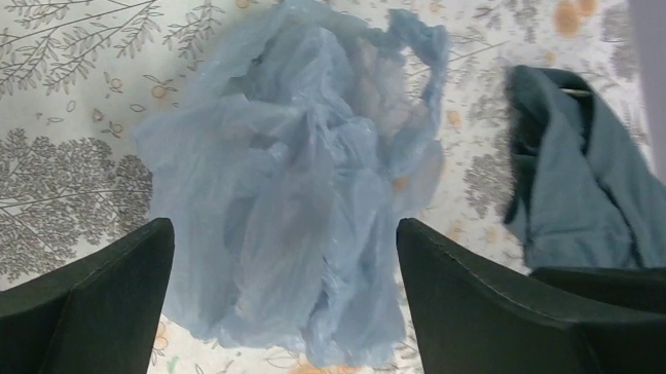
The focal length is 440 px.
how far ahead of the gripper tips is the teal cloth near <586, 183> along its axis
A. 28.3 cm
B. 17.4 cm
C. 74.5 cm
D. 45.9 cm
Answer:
B. 17.4 cm
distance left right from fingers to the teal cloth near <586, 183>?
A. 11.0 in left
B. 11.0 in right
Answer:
B. 11.0 in right
